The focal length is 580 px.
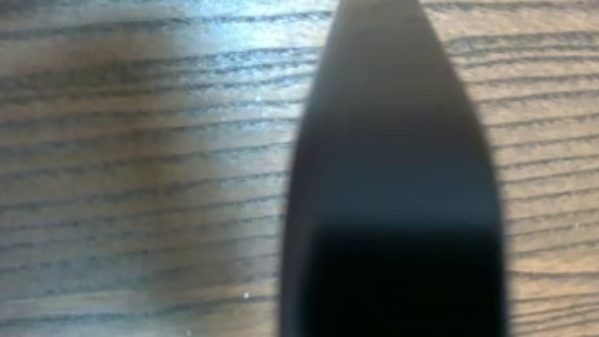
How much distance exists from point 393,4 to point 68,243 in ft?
0.364

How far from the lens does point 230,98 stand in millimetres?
163

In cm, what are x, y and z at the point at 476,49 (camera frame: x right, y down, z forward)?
(5.8, -3.9, 18.6)

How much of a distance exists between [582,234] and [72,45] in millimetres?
192

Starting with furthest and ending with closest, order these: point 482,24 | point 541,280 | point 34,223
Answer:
point 541,280 → point 482,24 → point 34,223

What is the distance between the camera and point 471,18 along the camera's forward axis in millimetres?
184

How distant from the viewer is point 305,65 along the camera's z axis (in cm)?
16.8

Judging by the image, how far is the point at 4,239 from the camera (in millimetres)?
151

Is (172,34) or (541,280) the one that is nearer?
(172,34)

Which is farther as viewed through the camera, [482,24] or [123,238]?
[482,24]

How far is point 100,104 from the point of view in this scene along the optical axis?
0.152 meters

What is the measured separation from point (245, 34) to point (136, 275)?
7.1 centimetres

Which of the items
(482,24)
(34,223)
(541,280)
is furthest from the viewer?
(541,280)

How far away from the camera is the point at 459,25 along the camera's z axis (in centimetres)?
18.3

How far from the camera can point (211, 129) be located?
0.163 meters

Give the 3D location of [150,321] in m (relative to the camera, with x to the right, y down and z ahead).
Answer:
(-0.041, 0.043, 0.167)

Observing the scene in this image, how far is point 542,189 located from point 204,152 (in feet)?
0.416

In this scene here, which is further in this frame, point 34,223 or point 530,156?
point 530,156

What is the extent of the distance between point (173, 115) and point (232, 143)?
0.057ft

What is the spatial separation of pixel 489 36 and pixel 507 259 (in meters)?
0.083

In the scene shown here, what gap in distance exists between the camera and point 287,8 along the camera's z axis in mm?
163

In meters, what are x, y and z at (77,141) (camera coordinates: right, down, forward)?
(-0.054, -0.006, 0.152)

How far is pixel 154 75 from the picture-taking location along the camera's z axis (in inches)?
6.10
